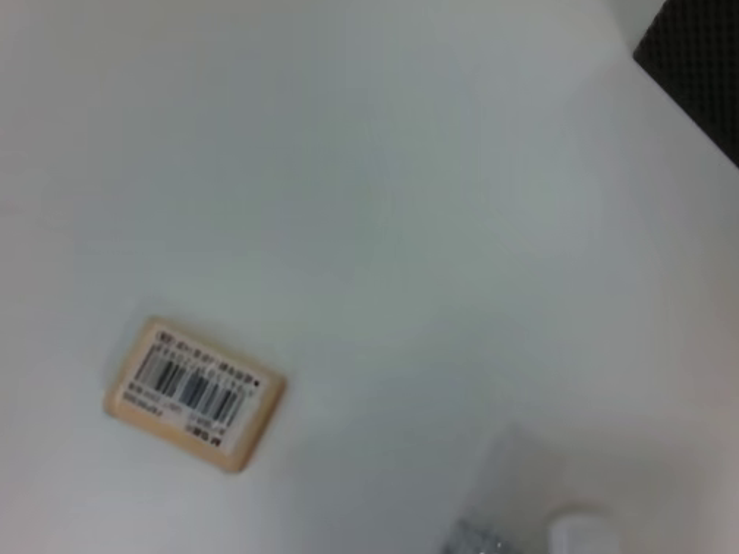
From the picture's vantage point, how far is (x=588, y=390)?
19.5 cm

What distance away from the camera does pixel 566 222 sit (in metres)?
0.201

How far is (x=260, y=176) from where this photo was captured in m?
0.204

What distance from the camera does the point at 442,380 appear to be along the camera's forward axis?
0.642 feet

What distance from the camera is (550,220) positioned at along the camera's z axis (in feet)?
0.659

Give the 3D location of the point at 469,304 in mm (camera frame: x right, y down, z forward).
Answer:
(22, 6, 198)

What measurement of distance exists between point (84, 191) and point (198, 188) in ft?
0.086

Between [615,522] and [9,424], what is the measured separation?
13.3 cm

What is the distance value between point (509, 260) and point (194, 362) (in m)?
0.073

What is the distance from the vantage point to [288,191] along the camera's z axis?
0.203 m

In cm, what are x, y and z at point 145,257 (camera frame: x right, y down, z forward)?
(-5.1, -0.4, 20.1)

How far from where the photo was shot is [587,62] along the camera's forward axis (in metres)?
0.207

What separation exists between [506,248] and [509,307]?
13 millimetres

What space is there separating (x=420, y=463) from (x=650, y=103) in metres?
0.097

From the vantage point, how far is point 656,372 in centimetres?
19.5

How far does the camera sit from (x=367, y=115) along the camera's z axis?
0.206 metres

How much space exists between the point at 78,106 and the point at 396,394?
10.0cm

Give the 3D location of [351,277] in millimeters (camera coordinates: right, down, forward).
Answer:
(-4, 0, 200)
